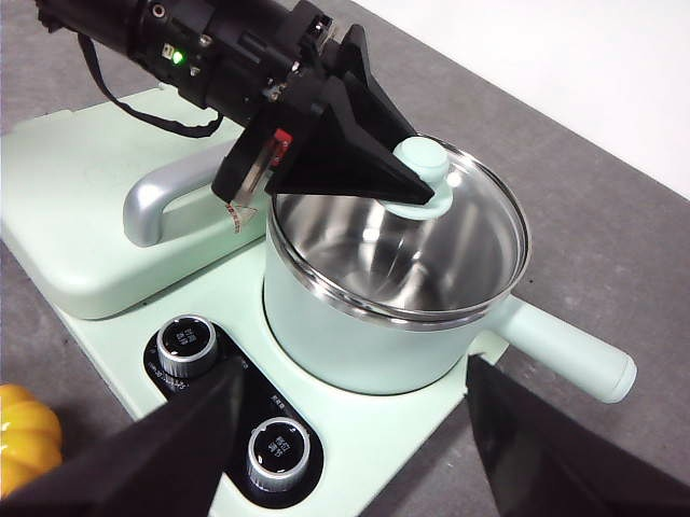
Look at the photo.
> How far must you still advance to be level with the lid at column 453, row 232 in millimetres?
209 millimetres
> Give the lateral move that would center the gripper on the lid at column 453, row 232. Use millimetres.
Right by 67 millimetres
